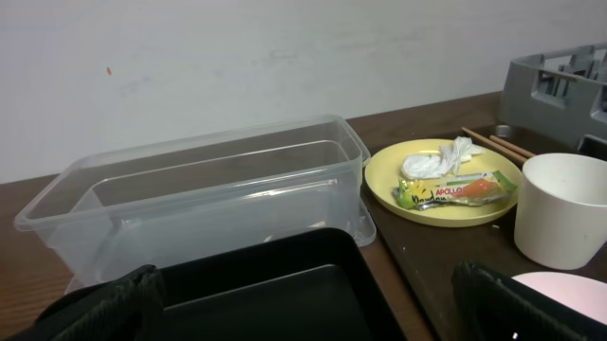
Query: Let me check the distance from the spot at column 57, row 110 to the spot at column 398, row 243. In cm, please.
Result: 59.7 cm
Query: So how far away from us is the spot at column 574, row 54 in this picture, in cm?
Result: 52.7 cm
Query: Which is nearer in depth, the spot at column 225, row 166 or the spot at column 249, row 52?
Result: the spot at column 225, row 166
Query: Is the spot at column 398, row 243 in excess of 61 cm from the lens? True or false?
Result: false
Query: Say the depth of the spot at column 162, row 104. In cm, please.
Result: 55.6 cm
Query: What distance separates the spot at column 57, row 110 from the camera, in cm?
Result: 52.9 cm
